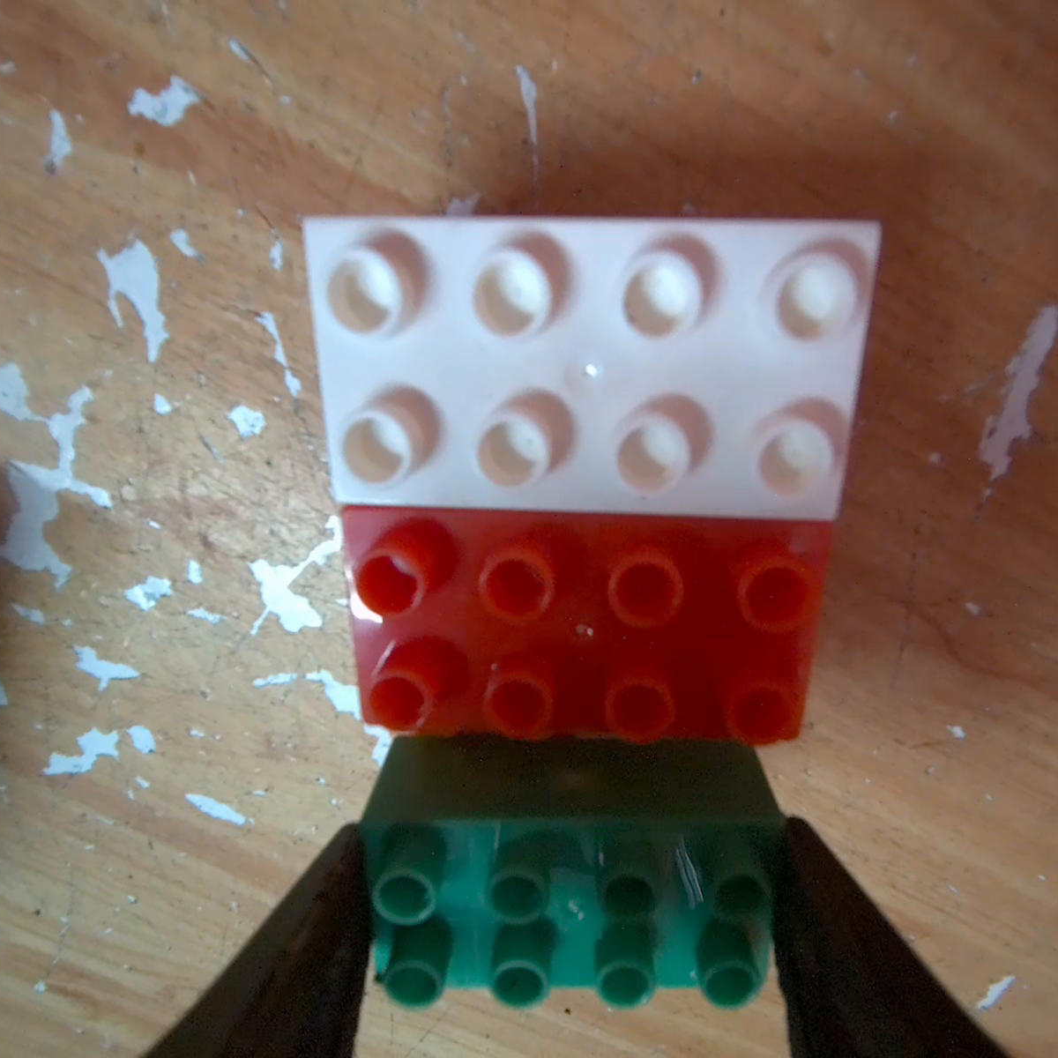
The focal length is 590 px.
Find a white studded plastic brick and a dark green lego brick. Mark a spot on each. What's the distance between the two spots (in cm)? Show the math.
White studded plastic brick: pixel (555, 365), depth ≈ 7.3 cm
Dark green lego brick: pixel (567, 861), depth ≈ 8.6 cm
Gap across the image ≈ 6.4 cm
Depth gap = 8.6 - 7.3 = 1.3 cm
Total distance = √(gap across the image² + depth gap²) = √(6.4² + 1.3²) = 6.5 cm
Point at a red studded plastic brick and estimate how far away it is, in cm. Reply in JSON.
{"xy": [532, 626], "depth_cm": 8.3}
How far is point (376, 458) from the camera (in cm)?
7.8
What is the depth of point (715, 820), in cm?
8.5
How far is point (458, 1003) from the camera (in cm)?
15.7
